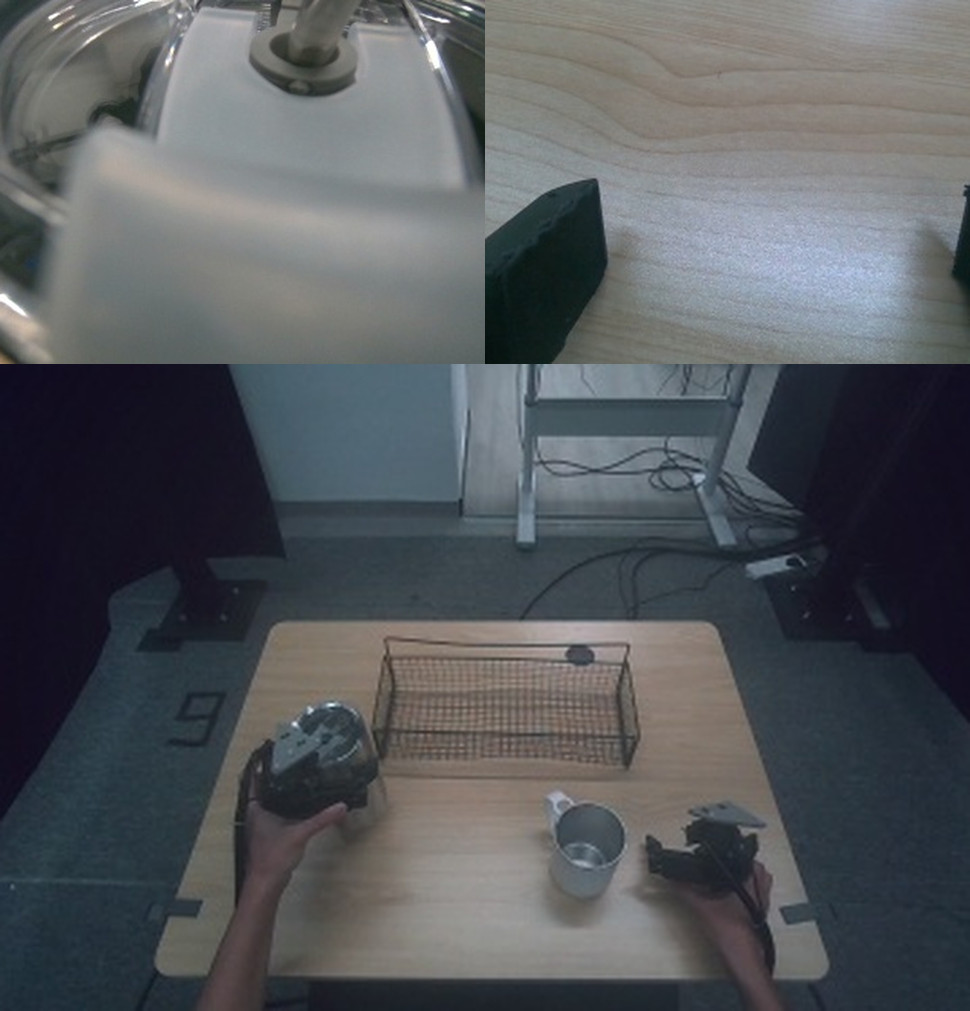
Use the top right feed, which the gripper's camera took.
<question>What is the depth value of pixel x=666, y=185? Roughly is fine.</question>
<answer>11 centimeters</answer>
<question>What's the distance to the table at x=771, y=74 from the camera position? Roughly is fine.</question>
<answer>13 centimeters</answer>
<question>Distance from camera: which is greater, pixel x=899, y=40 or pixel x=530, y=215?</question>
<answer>pixel x=899, y=40</answer>
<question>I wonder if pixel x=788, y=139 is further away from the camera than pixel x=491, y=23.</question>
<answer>no</answer>
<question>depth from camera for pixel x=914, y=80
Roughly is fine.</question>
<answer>12 centimeters</answer>
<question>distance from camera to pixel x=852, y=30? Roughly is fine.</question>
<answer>13 centimeters</answer>
